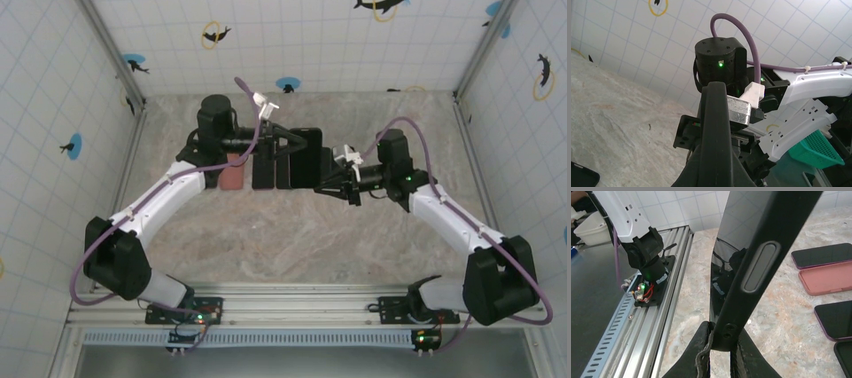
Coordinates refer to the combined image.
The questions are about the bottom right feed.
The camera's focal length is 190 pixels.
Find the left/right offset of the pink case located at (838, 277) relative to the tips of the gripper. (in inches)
Roughly 10.0 inches right for the pink case located at (838, 277).
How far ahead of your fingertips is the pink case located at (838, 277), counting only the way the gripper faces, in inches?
10.9 inches more.
